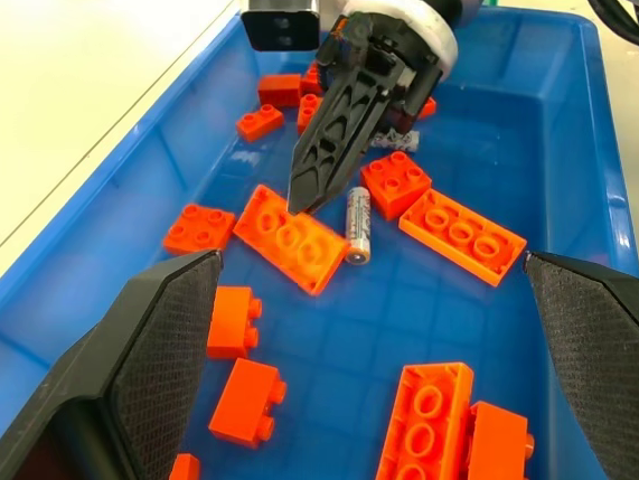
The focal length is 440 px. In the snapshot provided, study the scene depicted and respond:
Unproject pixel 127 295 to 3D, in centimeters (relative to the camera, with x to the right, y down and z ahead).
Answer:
(-3.1, 0.9, 7.2)

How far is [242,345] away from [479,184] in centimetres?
16.3

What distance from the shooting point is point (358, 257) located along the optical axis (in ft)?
0.74

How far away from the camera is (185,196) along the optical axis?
25.7 cm

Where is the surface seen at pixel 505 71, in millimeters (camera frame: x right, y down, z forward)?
(130, -118, 300)

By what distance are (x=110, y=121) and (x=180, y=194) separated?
0.13 meters

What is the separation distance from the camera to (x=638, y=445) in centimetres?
6.2

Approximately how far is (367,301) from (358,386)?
4.2cm

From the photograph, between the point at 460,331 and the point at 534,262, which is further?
the point at 460,331

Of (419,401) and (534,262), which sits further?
(419,401)

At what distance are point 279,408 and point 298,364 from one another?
2.1 centimetres

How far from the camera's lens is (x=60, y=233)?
0.18m

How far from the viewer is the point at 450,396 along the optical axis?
16.1 centimetres

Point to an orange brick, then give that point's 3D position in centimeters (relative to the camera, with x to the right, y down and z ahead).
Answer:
(291, 237), at (-1.4, -0.1, 22.8)

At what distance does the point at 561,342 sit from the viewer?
3.40 inches

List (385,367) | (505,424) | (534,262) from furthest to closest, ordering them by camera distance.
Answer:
1. (385,367)
2. (505,424)
3. (534,262)

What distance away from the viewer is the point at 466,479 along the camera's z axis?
147 millimetres

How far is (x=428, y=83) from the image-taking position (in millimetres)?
211
